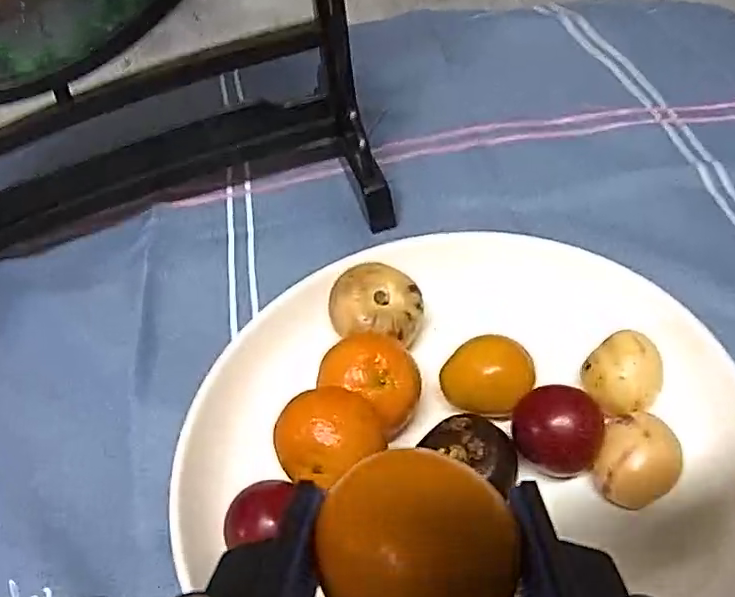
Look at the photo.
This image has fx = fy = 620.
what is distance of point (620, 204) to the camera 35.1 centimetres
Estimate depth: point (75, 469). 28.4 centimetres
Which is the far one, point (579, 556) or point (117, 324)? Point (117, 324)
